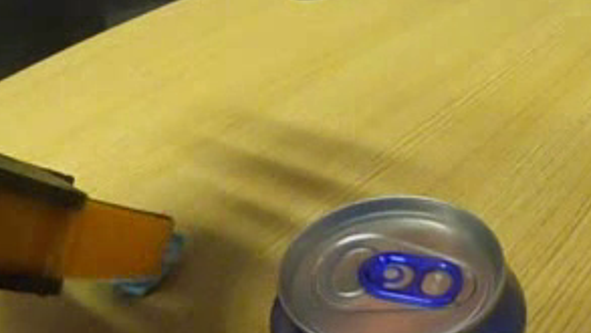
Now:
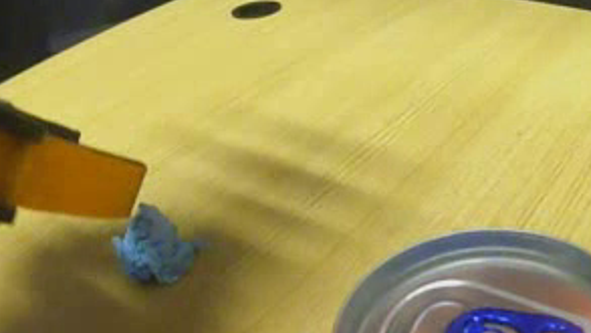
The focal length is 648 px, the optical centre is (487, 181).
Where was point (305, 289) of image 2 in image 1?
hidden
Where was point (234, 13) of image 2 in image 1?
out of view
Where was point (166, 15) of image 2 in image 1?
out of view
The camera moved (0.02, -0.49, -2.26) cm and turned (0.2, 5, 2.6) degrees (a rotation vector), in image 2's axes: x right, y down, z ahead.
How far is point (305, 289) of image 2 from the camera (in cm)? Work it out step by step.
Same point in image 1: hidden, so can't triangulate
Depth by eye ~ 30.7 cm
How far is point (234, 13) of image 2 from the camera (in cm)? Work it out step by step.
Same point in image 1: out of view, so can't triangulate
Depth by eye ~ 61.0 cm
